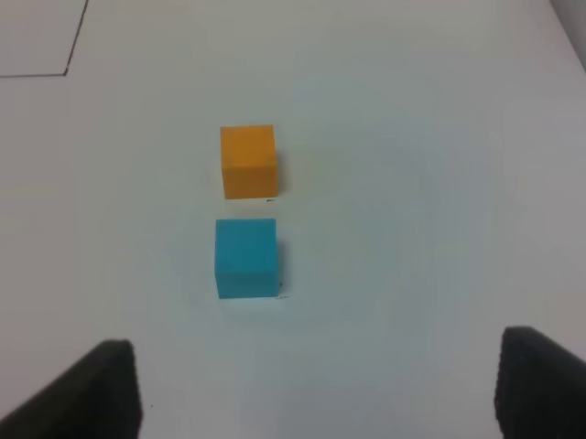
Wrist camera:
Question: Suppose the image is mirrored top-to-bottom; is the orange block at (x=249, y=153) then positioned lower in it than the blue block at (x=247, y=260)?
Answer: Yes.

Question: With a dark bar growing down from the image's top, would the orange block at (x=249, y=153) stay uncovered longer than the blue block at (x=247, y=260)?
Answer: No.

